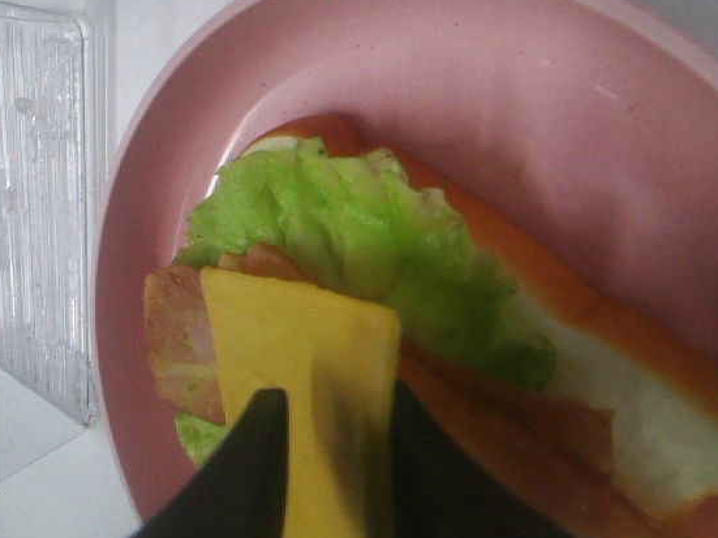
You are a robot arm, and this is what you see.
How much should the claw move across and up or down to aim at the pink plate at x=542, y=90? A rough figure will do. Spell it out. two inches right, then two inches up
